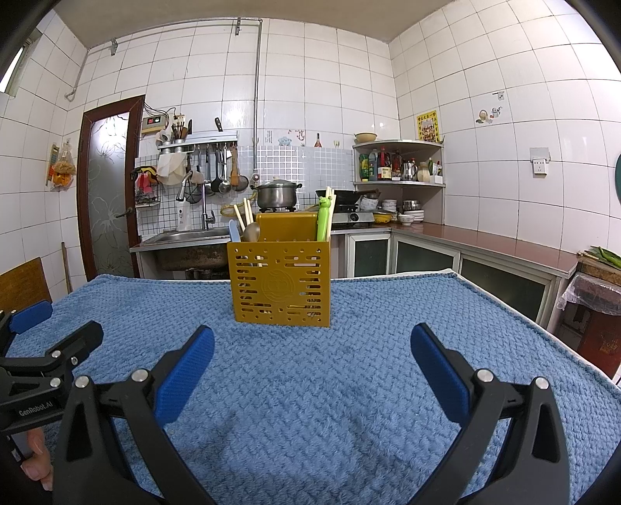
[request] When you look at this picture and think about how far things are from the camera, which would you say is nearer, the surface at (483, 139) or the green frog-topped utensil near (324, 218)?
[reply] the green frog-topped utensil near (324, 218)
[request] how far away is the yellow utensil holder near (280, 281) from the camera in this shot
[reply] ~0.342 metres
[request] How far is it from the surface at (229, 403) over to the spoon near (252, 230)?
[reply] ~0.266 metres
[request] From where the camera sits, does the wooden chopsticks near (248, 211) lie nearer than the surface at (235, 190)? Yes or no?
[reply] yes
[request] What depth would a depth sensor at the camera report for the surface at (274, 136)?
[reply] ~1.642 metres
